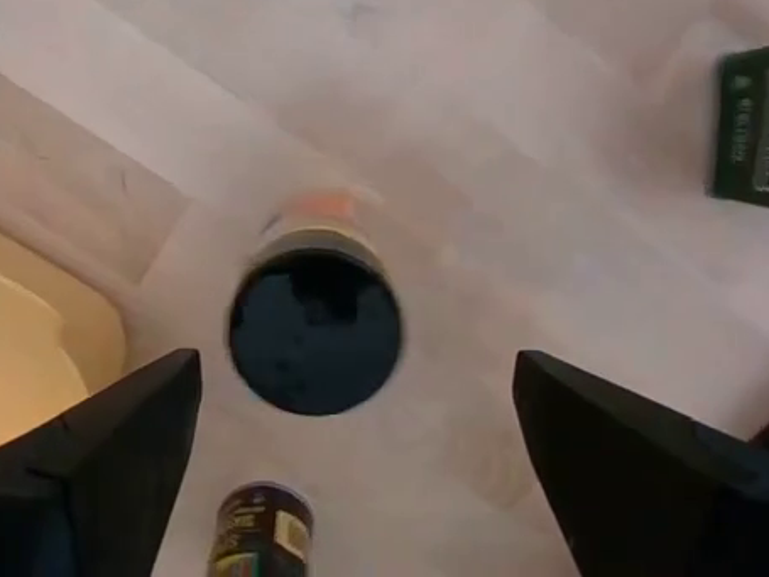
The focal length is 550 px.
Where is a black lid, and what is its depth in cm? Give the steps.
Location: (315, 334)
Opposite edges: (229, 324), (401, 340)
Apparent size = √((401 − 229)² + (340 − 324)²) = 173 px
True size ≈ 4.2 cm
Distance from the camera = focal length × true size / apparent size = 550 × 4.2 / 173 = 13.4 cm
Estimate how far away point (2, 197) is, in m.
0.237
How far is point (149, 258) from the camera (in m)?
0.243
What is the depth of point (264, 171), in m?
0.231
